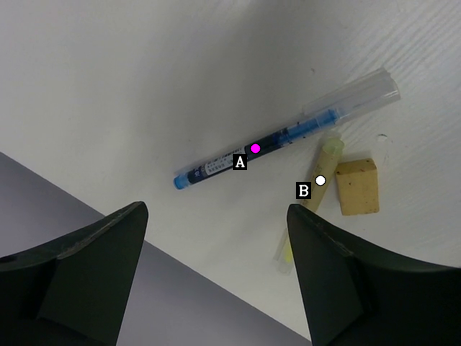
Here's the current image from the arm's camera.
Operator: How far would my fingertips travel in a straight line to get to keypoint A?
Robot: 44 millimetres.
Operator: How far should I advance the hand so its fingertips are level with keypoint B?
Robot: 25 millimetres.
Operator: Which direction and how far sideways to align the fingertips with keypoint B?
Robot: Right 61 millimetres.
